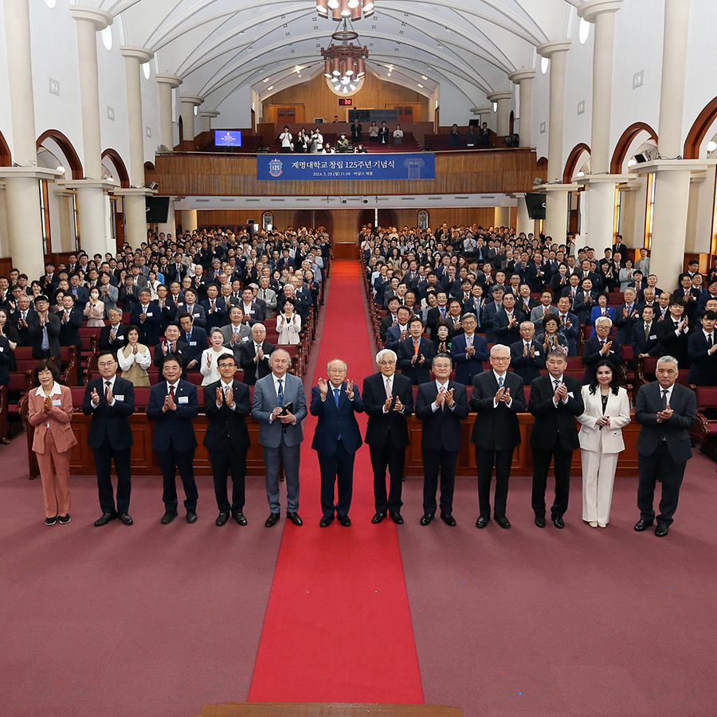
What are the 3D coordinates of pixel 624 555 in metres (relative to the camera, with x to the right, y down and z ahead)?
(2.11, 1.57, 5.54)

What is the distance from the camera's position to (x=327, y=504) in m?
6.05

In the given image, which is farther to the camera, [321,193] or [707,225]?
[321,193]

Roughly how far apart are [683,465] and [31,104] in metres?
13.9

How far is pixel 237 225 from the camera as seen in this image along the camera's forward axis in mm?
33281

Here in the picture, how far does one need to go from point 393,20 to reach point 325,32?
3.52 metres

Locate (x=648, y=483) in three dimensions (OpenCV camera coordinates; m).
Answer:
(2.45, 1.06, 5.89)

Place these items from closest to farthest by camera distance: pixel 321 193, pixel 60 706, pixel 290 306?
pixel 60 706, pixel 290 306, pixel 321 193

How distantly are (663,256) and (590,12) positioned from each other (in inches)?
245

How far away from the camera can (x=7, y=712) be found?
12.5ft

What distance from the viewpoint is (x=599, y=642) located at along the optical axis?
442cm

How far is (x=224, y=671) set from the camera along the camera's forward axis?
4141mm

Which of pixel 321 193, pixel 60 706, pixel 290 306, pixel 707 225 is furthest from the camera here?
pixel 321 193

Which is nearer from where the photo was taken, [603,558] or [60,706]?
[60,706]

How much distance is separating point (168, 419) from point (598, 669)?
3806 millimetres

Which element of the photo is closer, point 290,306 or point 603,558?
point 603,558

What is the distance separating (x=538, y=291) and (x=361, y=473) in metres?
8.43

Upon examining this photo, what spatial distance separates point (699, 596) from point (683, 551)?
0.71 metres

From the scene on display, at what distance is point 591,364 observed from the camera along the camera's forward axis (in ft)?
26.4

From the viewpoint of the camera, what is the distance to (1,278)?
1141 centimetres

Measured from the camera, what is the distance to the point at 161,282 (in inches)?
561

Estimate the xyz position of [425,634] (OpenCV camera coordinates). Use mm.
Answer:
(430, 1785, 4516)

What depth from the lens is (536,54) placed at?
2438 centimetres
